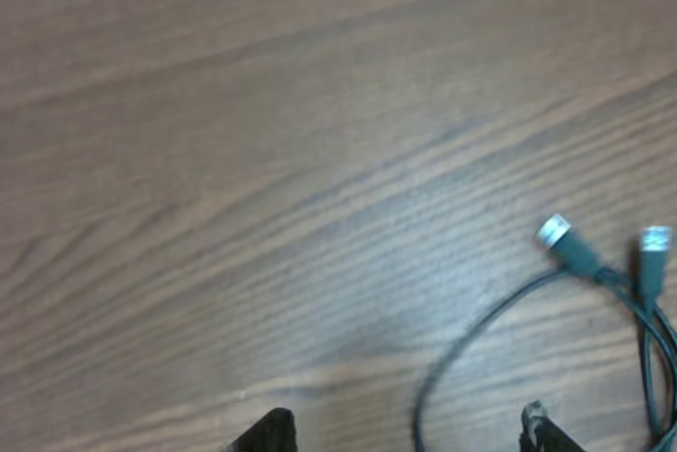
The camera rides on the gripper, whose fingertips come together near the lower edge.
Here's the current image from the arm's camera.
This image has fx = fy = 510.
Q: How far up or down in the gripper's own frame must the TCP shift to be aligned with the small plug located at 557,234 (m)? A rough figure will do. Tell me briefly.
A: Move 0.05 m down.
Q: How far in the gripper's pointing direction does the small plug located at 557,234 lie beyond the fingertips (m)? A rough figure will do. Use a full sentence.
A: To be level with the small plug located at 557,234, the gripper must still advance 0.21 m.
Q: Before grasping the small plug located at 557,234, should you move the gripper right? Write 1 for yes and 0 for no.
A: 1
